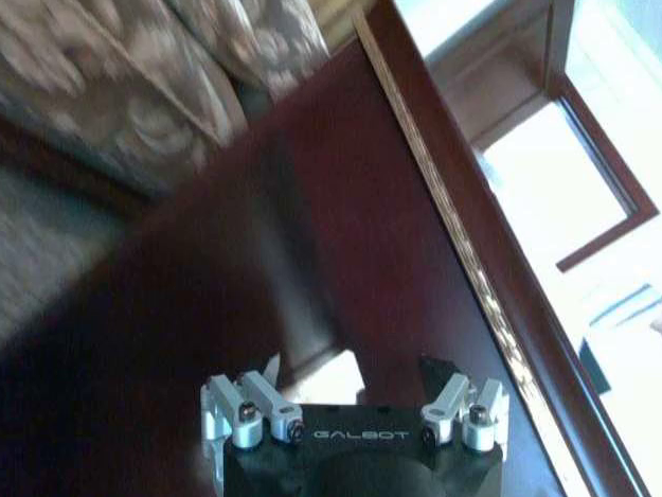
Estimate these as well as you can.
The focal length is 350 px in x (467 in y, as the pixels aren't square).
Q1. The bag at (356, 369) — depth? No need to be exact. Use a full sentence.
A1. The z-distance from the camera to the bag at (356, 369) is 32 cm.

Q2. Tell me the distance between the bag at (356, 369) and the surface at (565, 357). No need to be exact. Use a full sentence.
A2. distance from the bag at (356, 369) to the surface at (565, 357) is roughly 17 cm

Q3. Estimate the camera's range to the surface at (517, 428). No need to be exact. Tell me briefly.
A3. The surface at (517, 428) sits 27 cm from the camera.

Q4. From where this photo was taken, how far away is the surface at (18, 93)? No need to be exact. Use a full sentence.
A4. In this image, the depth of the surface at (18, 93) is roughly 55 cm.

Q5. Quick one: depth of the surface at (188, 271)? No need to be exact. Use a full sentence.
A5. From the viewpoint of this photo, the surface at (188, 271) is 41 cm away.

